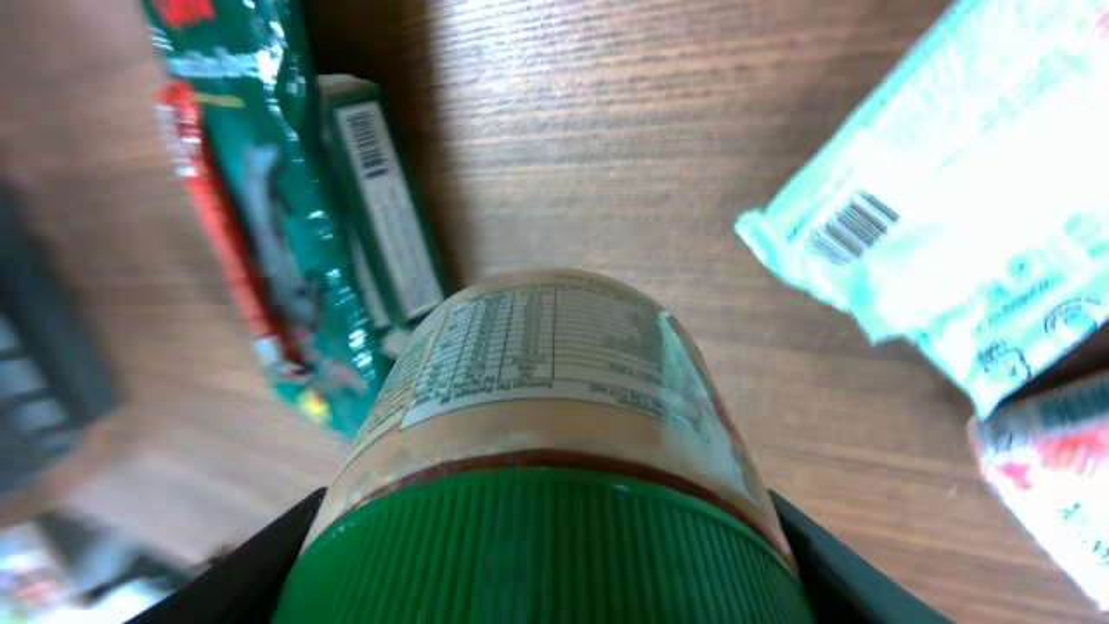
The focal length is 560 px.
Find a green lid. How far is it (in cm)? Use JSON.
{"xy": [506, 545], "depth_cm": 5.3}
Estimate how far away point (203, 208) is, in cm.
27.1
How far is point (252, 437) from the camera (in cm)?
39.6
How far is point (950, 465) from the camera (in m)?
0.178
